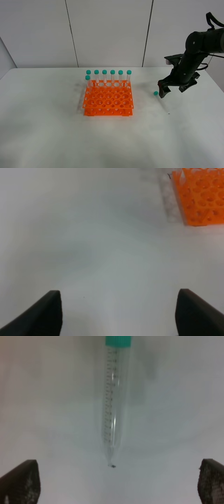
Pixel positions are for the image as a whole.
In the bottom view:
**Question:** How far do the arm's fingertips sit from the test tube at (113, 406)? Report lengths in cm. Tell me briefly.
**Answer:** The gap is 9 centimeters.

